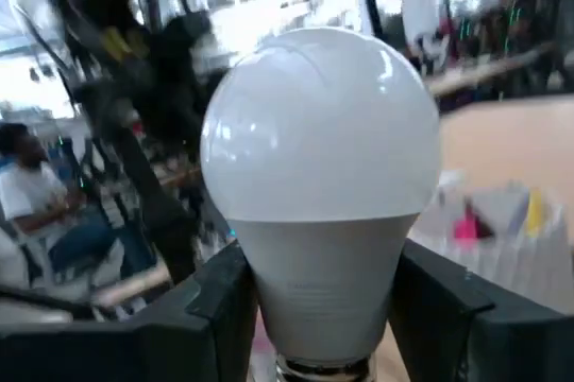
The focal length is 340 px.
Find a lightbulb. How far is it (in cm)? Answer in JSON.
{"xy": [322, 165], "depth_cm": 6.7}
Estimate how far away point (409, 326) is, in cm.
8.1
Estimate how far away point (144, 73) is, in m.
0.332
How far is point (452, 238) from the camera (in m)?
0.315
